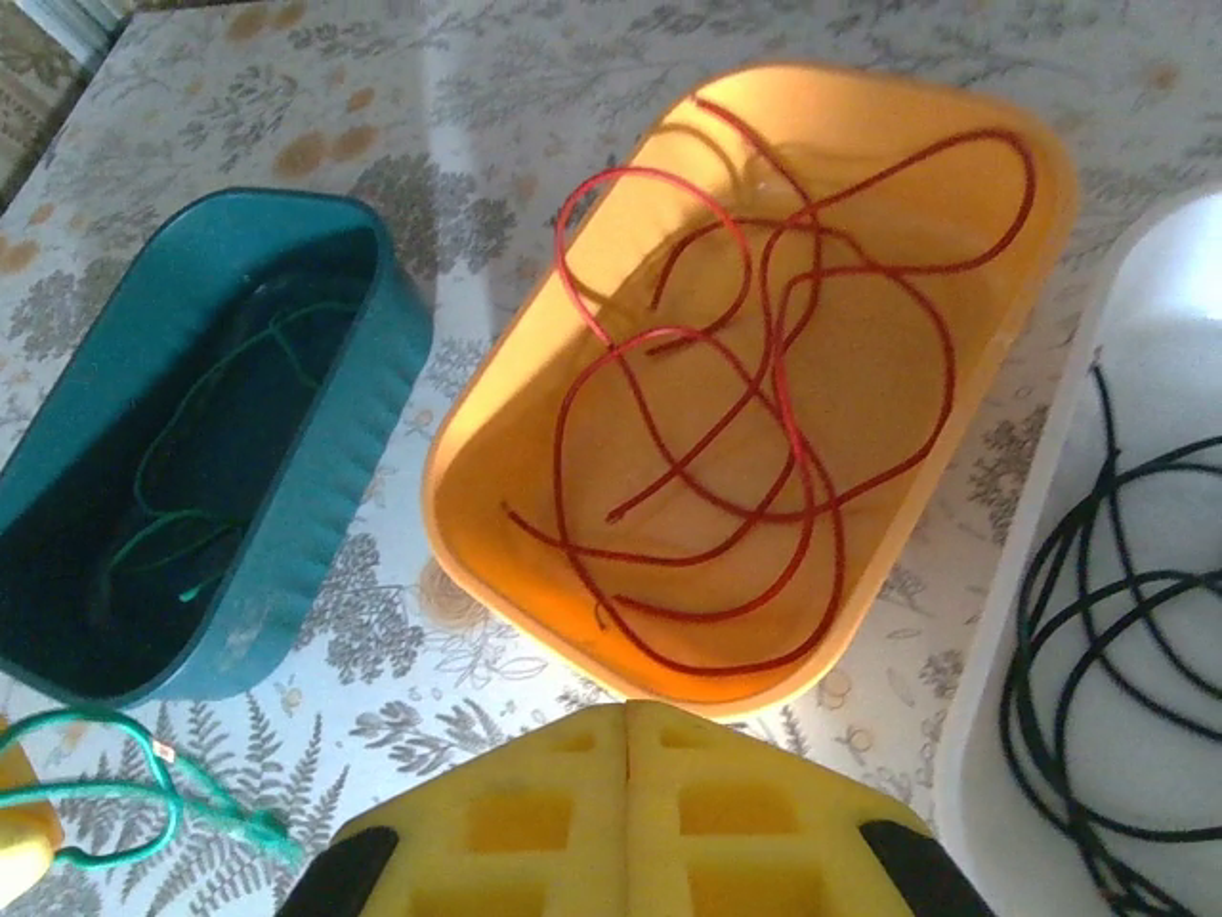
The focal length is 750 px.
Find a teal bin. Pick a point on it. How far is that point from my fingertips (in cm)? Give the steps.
Where the fingertips would meet: at (626, 742), depth ≈ 9.3 cm
Teal bin: at (239, 381), depth ≈ 41.0 cm
Ahead = object depth - fingertip depth = 41.0 - 9.3 = 31.7 cm
Right of the fingertips ≈ -21.0 cm
Down from the fingertips ≈ -7.8 cm
Straight-line distance = √(ahead² + right² + down²) = √(31.7² + (-21.0)² + (-7.8)²) = 38.8 cm
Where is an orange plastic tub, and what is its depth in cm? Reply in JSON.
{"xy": [863, 367], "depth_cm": 30.2}
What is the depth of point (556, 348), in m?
0.308
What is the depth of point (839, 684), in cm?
26.5
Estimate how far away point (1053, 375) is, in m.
0.284
